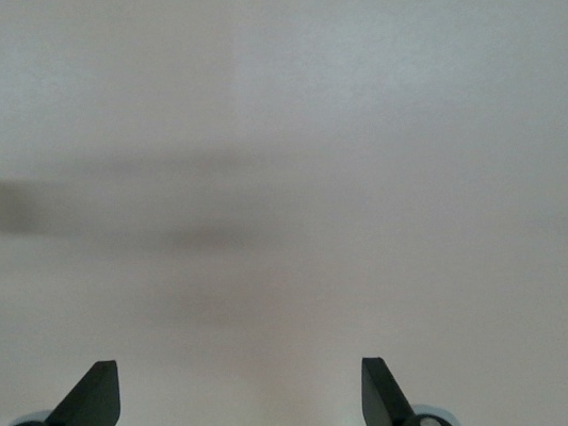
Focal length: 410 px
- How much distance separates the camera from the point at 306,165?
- about 547 mm
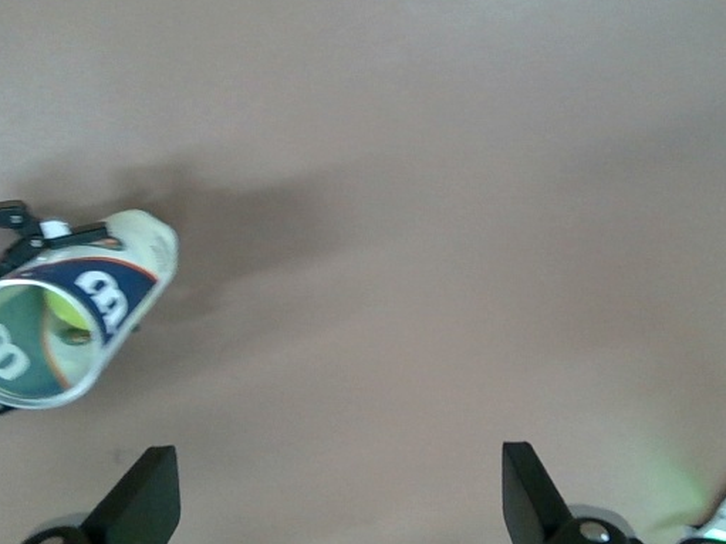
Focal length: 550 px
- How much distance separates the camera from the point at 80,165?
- about 473 mm
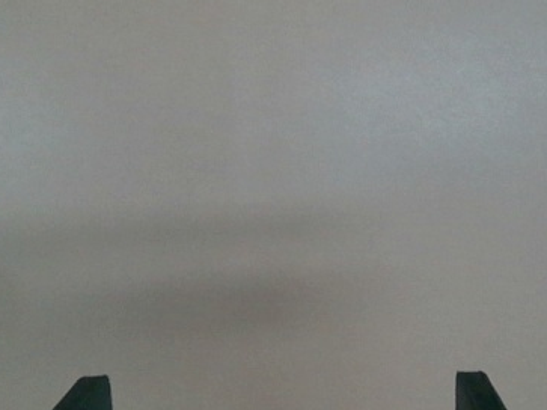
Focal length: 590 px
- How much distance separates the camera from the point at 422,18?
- about 596 mm
